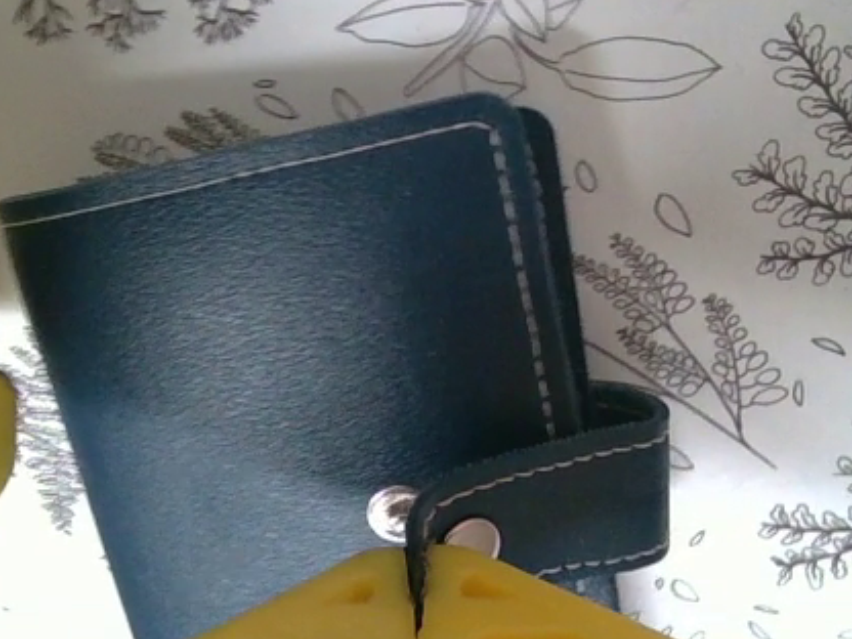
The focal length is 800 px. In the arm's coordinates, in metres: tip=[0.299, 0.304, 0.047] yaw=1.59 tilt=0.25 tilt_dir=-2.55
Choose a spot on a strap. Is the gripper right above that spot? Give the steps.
Strap: pixel (594, 480)
Spot straight below the gripper: (426, 535)
Error right in the picture ≈ 0.021 m
Error up in the picture ≈ 0.010 m
Picture right, in the arm's axes = (cos(yaw), sin(yaw)) = (cos(1.59), sin(1.59)) = (-0.019, 1.000)
Picture up, in the arm's axes = (-sin(yaw), cos(yaw)) = (-1.000, -0.019)
Move = error right × picture right + error up × picture up = 0.021 × (-0.019, 1.000) + 0.010 × (-1.000, -0.019) = (-0.010, 0.021) m
Goal = tip + move = (0.299, 0.304) + (-0.010, 0.021) = (0.289, 0.325) m
Length of the move = √((-0.010)² + 0.021²) = 0.023 m
Lined up (within 0.02 m)? 0.023 ≥ 0.02, so no
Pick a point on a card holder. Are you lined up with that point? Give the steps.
Card holder: pixel (297, 388)
Spot straight below the gripper: (426, 535)
Error right in the picture ≈ -0.017 m
Error up in the picture ≈ 0.020 m
Picture right, in the arm's axes = (cos(yaw), sin(yaw)) = (cos(1.59), sin(1.59)) = (-0.019, 1.000)
Picture up, in the arm's axes = (-sin(yaw), cos(yaw)) = (-1.000, -0.019)
Move = error right × picture right + error up × picture up = -0.017 × (-0.019, 1.000) + 0.020 × (-1.000, -0.019) = (-0.020, -0.017) m
Goal = tip + move = (0.299, 0.304) + (-0.020, -0.017) = (0.279, 0.287) m
Length of the move = √((-0.020)² + (-0.017)²) = 0.026 m
Lined up (within 0.02 m)? 0.026 ≥ 0.02, so no
